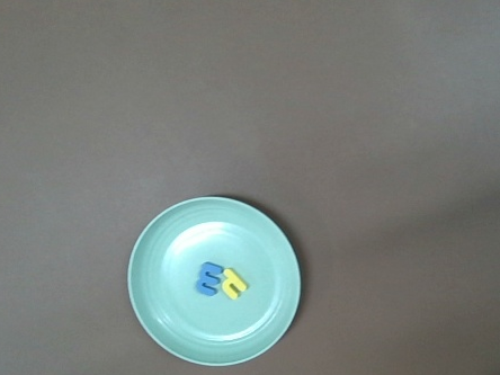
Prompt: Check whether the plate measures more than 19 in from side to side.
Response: No.

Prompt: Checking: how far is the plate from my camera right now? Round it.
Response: 20 in.

